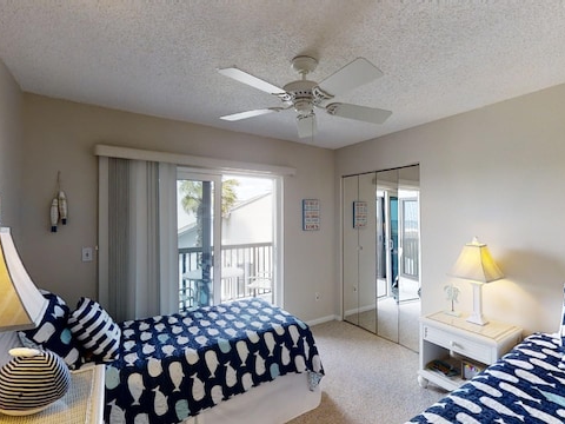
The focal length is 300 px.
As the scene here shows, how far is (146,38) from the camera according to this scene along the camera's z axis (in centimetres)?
172

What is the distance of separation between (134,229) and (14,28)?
1658 millimetres

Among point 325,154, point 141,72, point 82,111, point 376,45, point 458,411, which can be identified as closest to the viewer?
point 458,411

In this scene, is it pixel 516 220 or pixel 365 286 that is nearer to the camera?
pixel 516 220

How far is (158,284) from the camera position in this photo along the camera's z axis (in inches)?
118

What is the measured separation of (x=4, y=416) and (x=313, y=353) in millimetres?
1787

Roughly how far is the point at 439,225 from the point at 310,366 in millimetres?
1807

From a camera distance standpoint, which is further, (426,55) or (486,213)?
(486,213)

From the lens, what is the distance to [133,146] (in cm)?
297

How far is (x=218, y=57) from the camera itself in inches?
73.8

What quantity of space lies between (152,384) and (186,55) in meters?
1.98

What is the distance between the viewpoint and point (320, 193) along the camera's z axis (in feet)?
13.6

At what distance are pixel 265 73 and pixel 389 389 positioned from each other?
2709 mm

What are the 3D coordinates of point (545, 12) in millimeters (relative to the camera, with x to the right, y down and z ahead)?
(1271, -961, 1341)

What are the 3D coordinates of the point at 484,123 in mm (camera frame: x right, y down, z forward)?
(1797, -787, 2512)

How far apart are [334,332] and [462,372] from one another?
159 cm

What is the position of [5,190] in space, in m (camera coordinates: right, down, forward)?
(-1.84, -0.15, 2.17)

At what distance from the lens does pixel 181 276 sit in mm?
3235

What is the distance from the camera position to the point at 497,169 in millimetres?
2427

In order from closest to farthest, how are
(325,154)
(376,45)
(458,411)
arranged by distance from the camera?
1. (458,411)
2. (376,45)
3. (325,154)

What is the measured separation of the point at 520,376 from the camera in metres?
1.53

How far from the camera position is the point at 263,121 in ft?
10.2

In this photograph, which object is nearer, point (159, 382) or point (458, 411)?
point (458, 411)
